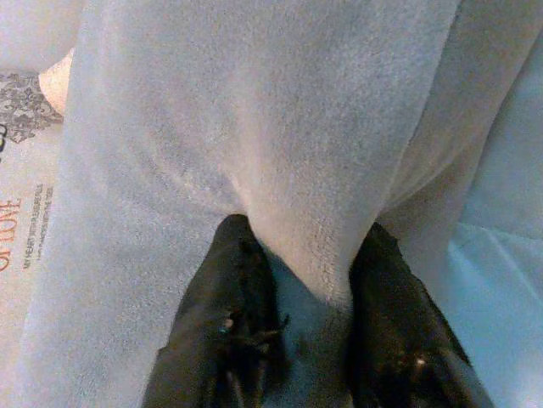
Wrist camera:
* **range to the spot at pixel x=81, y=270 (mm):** 123
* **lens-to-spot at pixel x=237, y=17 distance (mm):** 67
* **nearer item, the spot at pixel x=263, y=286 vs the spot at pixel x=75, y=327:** spot at pixel x=263, y=286
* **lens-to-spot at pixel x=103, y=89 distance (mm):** 123
